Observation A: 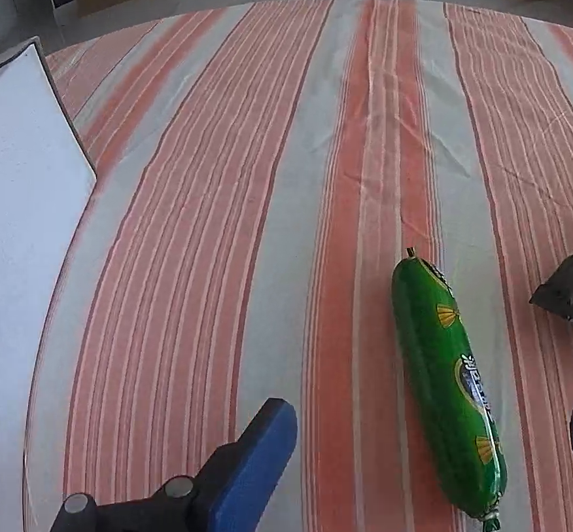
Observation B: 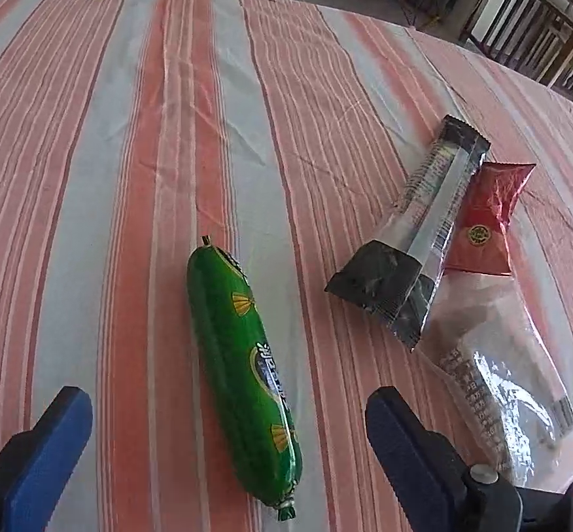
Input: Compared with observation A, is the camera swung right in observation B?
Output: Yes
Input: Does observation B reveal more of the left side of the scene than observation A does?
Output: No
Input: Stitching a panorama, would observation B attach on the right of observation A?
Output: Yes
